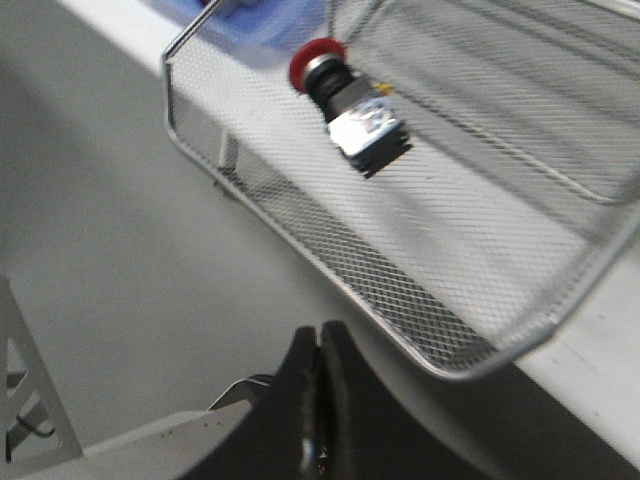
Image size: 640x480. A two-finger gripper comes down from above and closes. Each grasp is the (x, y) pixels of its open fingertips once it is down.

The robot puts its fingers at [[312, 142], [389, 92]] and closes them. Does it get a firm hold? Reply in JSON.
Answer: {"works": true}

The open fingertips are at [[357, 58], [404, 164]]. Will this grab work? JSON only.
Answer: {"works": true}

